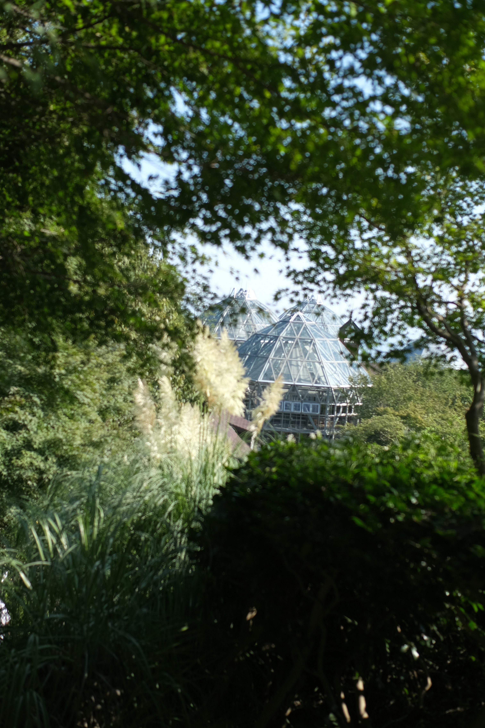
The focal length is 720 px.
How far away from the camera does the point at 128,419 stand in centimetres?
1560

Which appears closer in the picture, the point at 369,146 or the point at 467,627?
the point at 369,146

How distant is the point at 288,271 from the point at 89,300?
253 cm

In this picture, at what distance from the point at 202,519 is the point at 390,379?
3219 cm

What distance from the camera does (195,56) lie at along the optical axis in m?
3.36

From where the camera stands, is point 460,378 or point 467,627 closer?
point 467,627

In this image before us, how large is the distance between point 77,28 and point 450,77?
1.76 m

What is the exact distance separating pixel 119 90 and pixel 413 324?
320 cm

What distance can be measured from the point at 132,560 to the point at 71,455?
978cm

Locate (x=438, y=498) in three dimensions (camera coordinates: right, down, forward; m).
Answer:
(0.83, 0.57, 3.03)

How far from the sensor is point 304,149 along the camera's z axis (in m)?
3.08

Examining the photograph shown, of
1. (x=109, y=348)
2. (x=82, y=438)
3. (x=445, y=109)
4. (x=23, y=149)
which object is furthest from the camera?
(x=82, y=438)

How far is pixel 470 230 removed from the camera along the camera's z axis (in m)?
5.80

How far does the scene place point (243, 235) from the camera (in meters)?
3.56

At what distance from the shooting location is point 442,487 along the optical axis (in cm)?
332

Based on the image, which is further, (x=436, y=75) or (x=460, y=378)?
(x=460, y=378)

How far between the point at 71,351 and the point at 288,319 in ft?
51.5

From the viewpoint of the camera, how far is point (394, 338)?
6041 millimetres

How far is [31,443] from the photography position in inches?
533

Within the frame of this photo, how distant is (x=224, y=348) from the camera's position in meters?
6.05

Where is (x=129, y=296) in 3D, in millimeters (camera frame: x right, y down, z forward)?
(-757, -449, 4807)

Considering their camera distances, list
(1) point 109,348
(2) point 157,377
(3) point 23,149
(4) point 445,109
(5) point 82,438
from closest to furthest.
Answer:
(4) point 445,109
(3) point 23,149
(2) point 157,377
(1) point 109,348
(5) point 82,438

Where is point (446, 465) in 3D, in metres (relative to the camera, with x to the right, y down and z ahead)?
(1.06, 0.53, 3.75)
